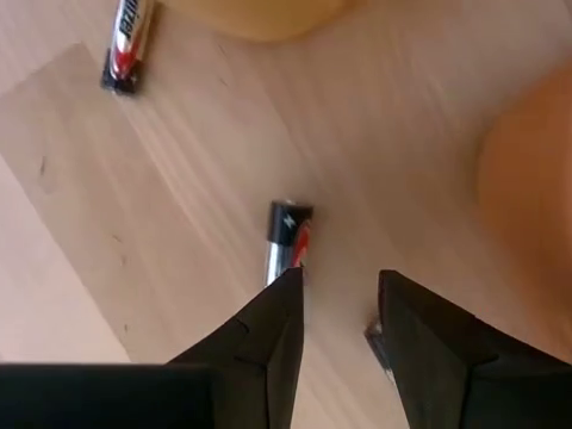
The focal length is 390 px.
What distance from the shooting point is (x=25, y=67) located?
0.457 ft

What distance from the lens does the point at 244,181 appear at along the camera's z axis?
13.4 cm

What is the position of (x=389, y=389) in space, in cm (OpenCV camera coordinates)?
(3.8, 6.3, 13.7)

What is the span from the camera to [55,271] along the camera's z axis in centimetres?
14.9

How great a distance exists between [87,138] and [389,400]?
143mm

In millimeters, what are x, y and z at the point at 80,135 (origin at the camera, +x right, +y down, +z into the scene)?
(-72, -28, 140)

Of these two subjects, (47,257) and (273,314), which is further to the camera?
(47,257)

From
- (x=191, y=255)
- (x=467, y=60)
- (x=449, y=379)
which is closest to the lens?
(x=449, y=379)

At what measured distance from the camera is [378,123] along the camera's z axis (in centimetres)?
12.5

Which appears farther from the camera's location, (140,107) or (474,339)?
(140,107)

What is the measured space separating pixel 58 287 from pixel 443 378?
141 millimetres

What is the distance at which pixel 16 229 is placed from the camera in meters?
0.149

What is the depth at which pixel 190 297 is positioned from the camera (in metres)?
0.143

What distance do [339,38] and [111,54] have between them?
0.073 metres

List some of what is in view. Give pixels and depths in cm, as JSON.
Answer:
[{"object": "loose silver battery", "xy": [286, 242], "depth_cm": 12.5}]

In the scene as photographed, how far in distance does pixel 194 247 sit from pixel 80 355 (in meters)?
0.065

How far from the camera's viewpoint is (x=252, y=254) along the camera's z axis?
0.450 ft

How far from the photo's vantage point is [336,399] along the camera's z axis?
0.140 meters
